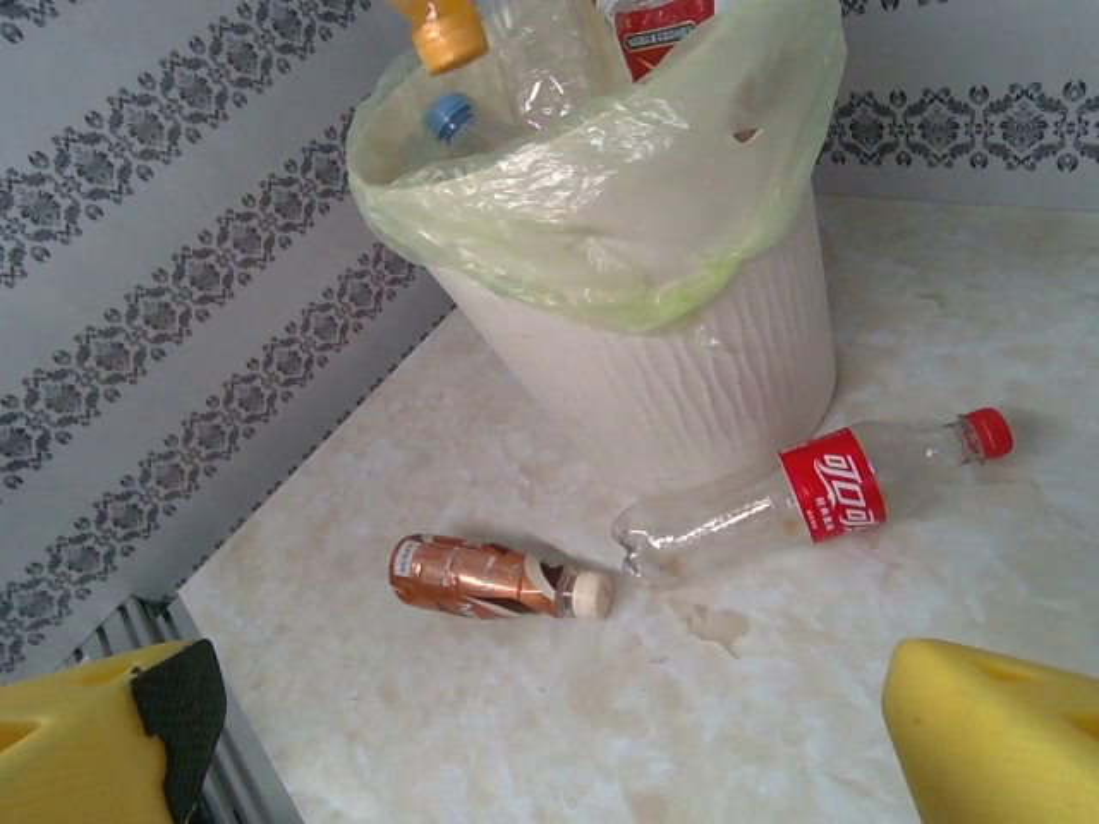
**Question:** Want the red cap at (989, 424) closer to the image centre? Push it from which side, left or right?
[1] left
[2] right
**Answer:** 2

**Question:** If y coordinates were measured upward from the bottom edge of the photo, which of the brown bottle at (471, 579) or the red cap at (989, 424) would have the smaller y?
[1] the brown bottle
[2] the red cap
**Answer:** 1

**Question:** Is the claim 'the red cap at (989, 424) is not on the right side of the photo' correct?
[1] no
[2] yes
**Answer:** 1

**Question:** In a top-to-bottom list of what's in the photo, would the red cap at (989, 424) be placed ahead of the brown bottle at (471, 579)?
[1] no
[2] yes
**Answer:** 2

